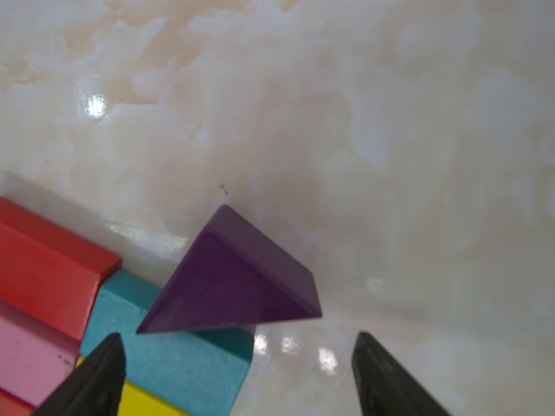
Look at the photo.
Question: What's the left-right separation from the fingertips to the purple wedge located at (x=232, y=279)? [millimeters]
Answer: 2 mm left.

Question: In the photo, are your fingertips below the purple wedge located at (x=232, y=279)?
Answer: Yes.

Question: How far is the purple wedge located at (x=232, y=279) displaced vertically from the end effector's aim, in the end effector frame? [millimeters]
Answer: 26 mm up.

